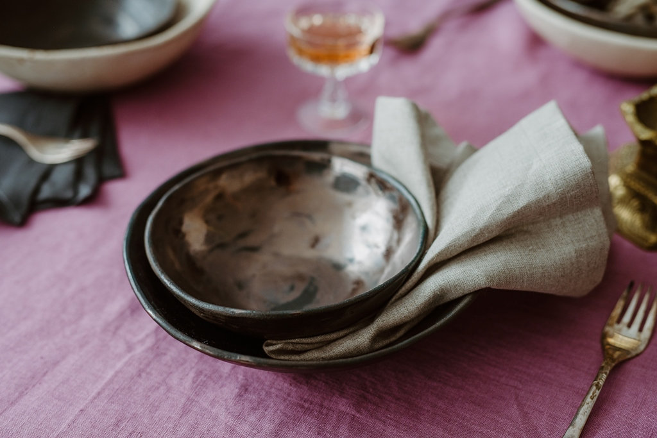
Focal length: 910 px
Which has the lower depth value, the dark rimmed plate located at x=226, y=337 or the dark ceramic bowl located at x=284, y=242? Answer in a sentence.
In the depth comparison of the dark rimmed plate located at x=226, y=337 and the dark ceramic bowl located at x=284, y=242, the closer one is the dark rimmed plate.
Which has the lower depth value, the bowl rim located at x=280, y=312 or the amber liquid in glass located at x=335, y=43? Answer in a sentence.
In the depth comparison of the bowl rim located at x=280, y=312 and the amber liquid in glass located at x=335, y=43, the closer one is the bowl rim.
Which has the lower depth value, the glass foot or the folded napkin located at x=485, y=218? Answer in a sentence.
In the depth comparison of the glass foot and the folded napkin located at x=485, y=218, the closer one is the folded napkin.
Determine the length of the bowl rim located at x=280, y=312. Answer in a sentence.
The physical length of the bowl rim located at x=280, y=312 comes to roughly 150 mm.
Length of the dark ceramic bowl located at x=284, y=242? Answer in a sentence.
Tip to tip, the dark ceramic bowl located at x=284, y=242 measures about 170 mm.
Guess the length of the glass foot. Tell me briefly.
Along its longest axis, the glass foot measures 59 mm.
